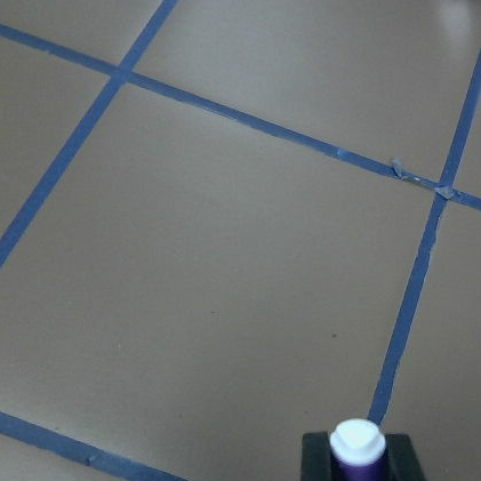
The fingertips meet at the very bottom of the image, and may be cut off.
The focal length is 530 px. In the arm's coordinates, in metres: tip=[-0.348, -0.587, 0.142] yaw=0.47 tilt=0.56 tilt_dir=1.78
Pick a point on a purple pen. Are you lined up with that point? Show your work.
Purple pen: pixel (355, 440)
Spot straight below the gripper: (356, 466)
Error right in the picture ≈ -0.004 m
Error up in the picture ≈ 0.005 m
Picture right, in the arm's axes = (cos(yaw), sin(yaw)) = (cos(0.47), sin(0.47)) = (0.892, 0.453)
Picture up, in the arm's axes = (-sin(yaw), cos(yaw)) = (-0.453, 0.892)
Move = error right × picture right + error up × picture up = -0.004 × (0.892, 0.453) + 0.005 × (-0.453, 0.892) = (-0.006, 0.003) m
Target = tip + move = (-0.348, -0.587) + (-0.006, 0.003) = (-0.354, -0.584) m
Length of the move = √((-0.006)² + 0.003²) = 0.007 m
Lined up (within 0.02 m)? 0.007 < 0.02, so yes
